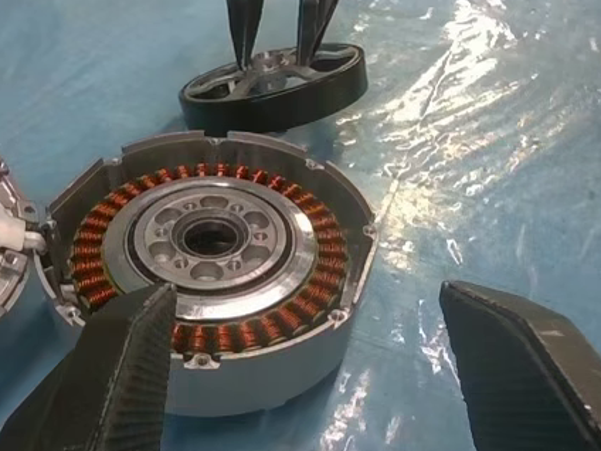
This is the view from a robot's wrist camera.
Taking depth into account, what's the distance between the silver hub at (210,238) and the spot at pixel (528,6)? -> approximately 35.5cm
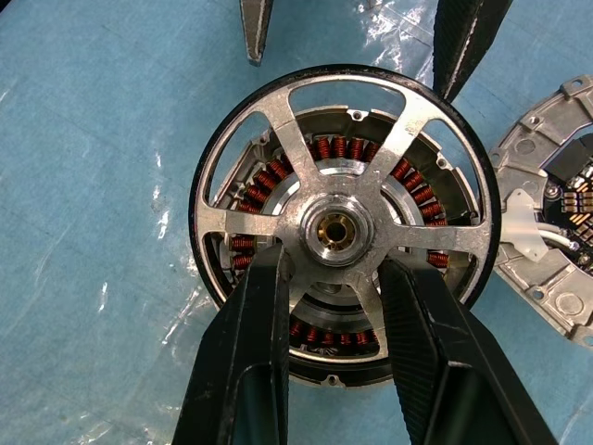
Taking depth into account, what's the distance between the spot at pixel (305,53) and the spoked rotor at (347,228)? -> approximately 10.5cm
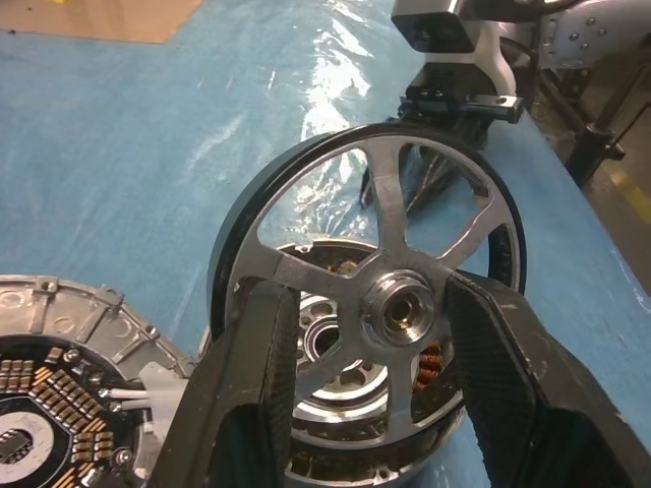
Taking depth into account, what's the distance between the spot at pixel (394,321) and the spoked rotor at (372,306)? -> approximately 0.9cm
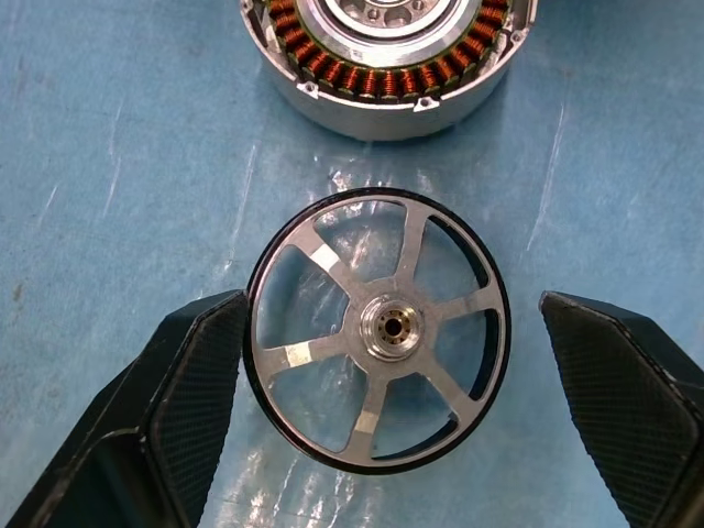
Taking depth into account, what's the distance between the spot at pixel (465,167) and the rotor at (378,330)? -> approximately 7.7cm
